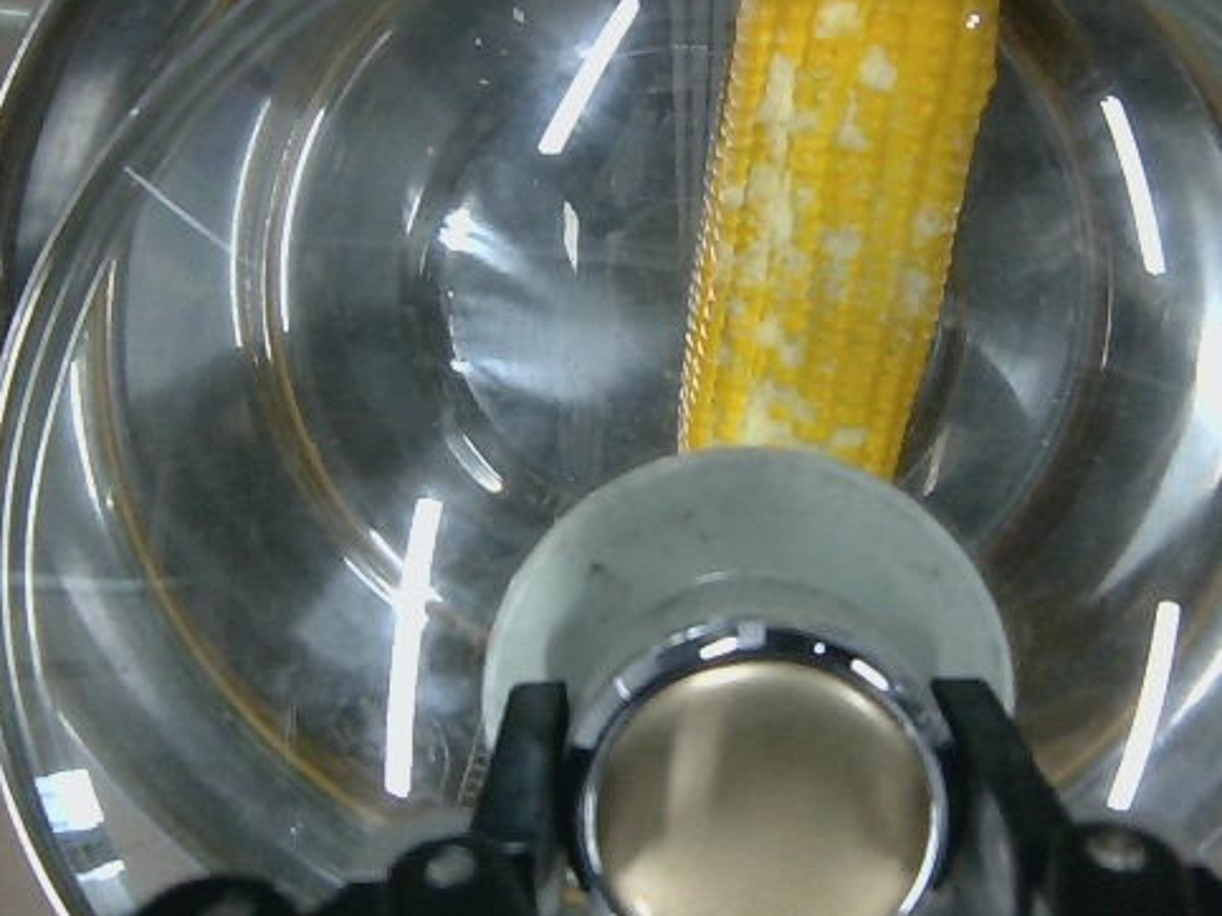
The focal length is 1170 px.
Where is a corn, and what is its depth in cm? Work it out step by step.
Position in the image: (866, 36)
Opposite edges: (712, 164), (957, 213)
Size in pixels = sqrt((957 - 712)**2 + (213 - 164)**2) = 250 px
Actual size ~ 4.9 cm
Depth = focal length * actual size / size in pixels = 1170 * 4.9 / 250 = 22.9 cm
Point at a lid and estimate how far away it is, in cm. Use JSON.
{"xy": [355, 315], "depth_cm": 27.2}
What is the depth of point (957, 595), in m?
0.156
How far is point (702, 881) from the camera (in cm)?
13.1
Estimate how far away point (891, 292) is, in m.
0.226
